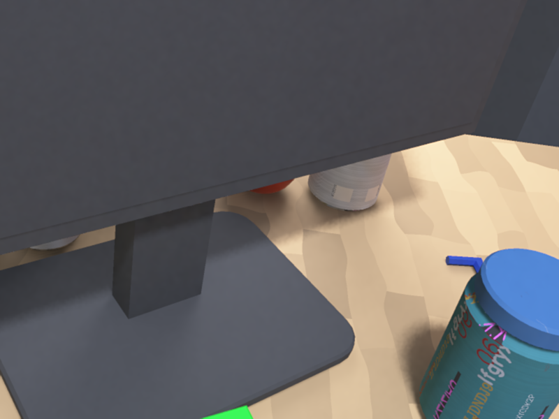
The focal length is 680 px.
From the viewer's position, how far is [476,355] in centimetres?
38.0

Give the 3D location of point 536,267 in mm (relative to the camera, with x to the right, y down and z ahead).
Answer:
(149, 34, 393)

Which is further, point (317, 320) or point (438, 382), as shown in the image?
point (317, 320)

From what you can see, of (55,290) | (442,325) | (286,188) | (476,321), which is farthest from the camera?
(286,188)

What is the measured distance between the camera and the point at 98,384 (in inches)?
15.76

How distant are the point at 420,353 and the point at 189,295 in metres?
0.168

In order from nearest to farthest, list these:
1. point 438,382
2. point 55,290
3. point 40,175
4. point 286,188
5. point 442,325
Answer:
point 40,175, point 438,382, point 55,290, point 442,325, point 286,188

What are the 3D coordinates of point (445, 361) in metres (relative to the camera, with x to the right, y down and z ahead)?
(0.099, 0.091, 0.407)

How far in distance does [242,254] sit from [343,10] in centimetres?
20.9

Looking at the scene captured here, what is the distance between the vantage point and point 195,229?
0.433m

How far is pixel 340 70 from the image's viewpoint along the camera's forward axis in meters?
0.411

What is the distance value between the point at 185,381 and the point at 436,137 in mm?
262

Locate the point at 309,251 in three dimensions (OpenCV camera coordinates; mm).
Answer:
(24, 34, 552)

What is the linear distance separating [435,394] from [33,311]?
0.849 feet

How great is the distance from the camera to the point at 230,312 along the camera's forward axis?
0.467m

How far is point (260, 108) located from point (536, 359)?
20.4cm

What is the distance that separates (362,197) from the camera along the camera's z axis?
593 millimetres

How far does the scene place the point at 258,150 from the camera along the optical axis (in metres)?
0.410

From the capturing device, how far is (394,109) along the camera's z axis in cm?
46.7

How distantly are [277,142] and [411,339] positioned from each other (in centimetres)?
18.3

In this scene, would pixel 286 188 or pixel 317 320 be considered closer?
pixel 317 320

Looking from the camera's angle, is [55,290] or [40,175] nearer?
[40,175]

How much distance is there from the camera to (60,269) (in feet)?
1.543
